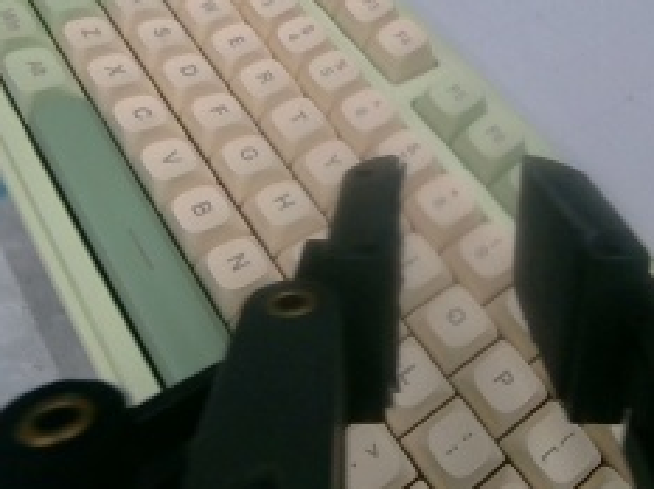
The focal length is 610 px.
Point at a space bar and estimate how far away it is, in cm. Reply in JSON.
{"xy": [178, 327], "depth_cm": 14.3}
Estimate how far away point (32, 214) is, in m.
0.161
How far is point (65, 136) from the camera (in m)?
0.167
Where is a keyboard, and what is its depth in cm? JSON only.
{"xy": [192, 57], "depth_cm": 19.0}
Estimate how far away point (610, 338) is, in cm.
7.7
